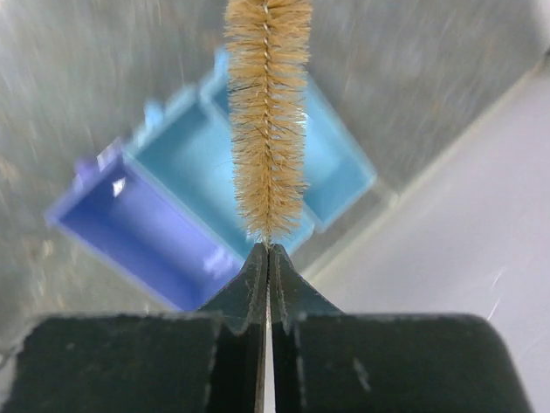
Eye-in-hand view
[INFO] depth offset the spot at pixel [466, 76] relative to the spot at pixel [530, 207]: 2.3 inches
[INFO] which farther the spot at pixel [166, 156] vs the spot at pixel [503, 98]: The spot at pixel [503, 98]
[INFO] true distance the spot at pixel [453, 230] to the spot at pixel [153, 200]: 13.4 inches
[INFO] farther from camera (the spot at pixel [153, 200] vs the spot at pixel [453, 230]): The spot at pixel [453, 230]
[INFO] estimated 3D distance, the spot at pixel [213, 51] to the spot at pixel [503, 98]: 15.0 inches
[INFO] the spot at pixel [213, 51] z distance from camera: 12.7 inches
